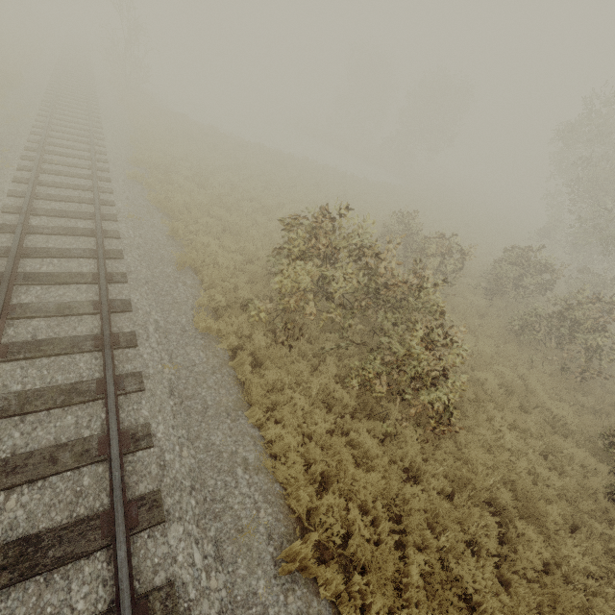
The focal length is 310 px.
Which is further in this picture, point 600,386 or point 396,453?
point 600,386

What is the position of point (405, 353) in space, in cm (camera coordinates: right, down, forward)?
(215, 100, 671)

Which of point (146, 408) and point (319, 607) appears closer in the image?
point (319, 607)

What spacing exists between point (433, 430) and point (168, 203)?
1135cm

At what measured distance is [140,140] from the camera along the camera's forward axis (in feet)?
54.6

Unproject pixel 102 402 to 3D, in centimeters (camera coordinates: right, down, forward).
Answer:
(-323, 149, 485)

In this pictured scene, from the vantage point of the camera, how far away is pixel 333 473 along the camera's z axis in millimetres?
5457

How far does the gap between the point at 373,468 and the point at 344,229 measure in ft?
17.2

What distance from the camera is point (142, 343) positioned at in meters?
5.96

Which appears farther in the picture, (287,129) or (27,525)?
(287,129)

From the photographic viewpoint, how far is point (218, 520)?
4.23 metres

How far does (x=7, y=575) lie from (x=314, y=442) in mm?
4075

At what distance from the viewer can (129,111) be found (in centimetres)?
2148

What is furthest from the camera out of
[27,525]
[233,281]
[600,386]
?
[600,386]

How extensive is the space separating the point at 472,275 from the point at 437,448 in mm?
12117

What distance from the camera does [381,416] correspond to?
7.09m

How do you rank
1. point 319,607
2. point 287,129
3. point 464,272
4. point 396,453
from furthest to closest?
point 287,129 > point 464,272 > point 396,453 > point 319,607

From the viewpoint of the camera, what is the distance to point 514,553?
18.4 ft

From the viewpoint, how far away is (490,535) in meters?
5.55

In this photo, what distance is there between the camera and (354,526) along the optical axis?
490 cm
